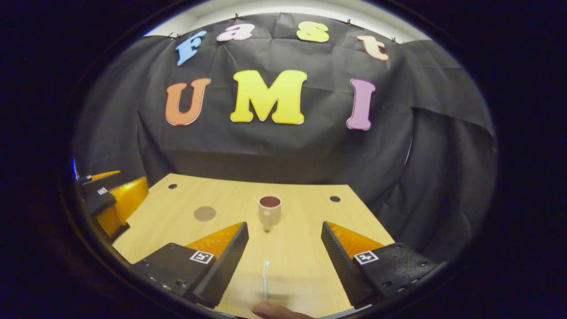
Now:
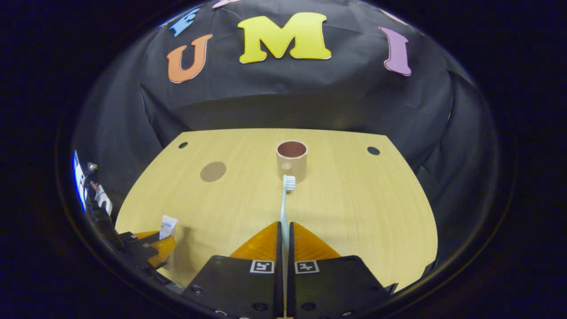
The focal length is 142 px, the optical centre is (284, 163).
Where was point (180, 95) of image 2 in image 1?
[173, 138]
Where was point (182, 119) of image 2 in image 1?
[172, 161]
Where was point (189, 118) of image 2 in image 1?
[179, 162]
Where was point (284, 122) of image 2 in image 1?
[262, 177]
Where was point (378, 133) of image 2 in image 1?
[340, 183]
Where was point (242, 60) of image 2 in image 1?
[232, 118]
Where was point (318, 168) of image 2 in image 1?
[289, 215]
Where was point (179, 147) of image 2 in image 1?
[168, 187]
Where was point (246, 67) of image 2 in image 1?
[235, 125]
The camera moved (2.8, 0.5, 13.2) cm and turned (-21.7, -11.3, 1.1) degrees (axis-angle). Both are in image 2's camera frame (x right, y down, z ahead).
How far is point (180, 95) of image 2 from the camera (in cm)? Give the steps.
Match in image 1: (173, 138)
Lens distortion: too large to triangulate
Depth by eye ≈ 51.5 cm
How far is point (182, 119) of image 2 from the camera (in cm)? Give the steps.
Match in image 1: (172, 161)
Lens distortion: too large to triangulate
Depth by eye ≈ 61.8 cm
